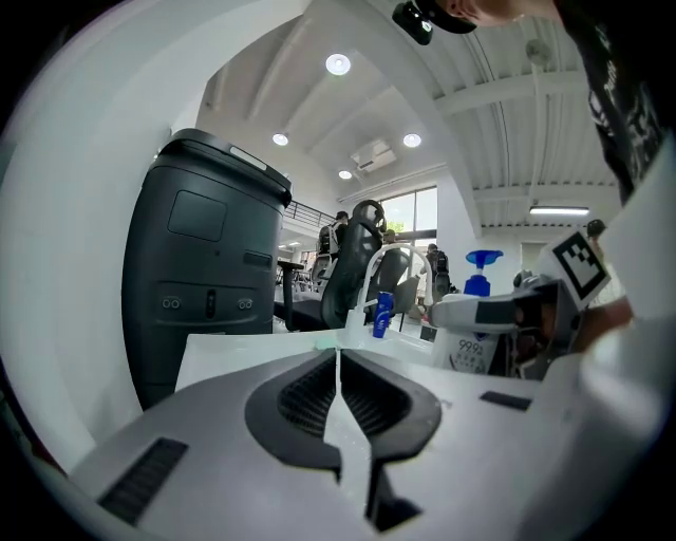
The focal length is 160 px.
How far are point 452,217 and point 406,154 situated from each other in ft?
8.486

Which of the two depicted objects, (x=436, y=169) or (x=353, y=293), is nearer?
(x=353, y=293)

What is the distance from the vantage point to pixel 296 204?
19.575 ft

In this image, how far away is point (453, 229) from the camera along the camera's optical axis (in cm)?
394.0

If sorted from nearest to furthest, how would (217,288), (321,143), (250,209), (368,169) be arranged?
(217,288) < (250,209) < (321,143) < (368,169)

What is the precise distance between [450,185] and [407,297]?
4567mm

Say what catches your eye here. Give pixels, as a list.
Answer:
- held bottle (483, 278)

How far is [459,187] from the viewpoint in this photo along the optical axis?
200.5 cm

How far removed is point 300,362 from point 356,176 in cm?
705.5

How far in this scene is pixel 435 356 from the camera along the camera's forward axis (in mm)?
138

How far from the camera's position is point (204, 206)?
0.370 meters

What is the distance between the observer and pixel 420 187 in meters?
4.741

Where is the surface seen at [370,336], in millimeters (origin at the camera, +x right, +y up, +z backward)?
(130, -261, -591)

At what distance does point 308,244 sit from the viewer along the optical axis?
6.794 m

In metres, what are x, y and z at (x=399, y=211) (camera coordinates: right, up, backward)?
(2.372, 2.200, -5.590)

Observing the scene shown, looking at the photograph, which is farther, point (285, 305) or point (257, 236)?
point (285, 305)

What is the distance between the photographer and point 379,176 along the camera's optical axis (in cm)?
536.3

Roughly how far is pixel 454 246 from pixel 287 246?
6037 millimetres
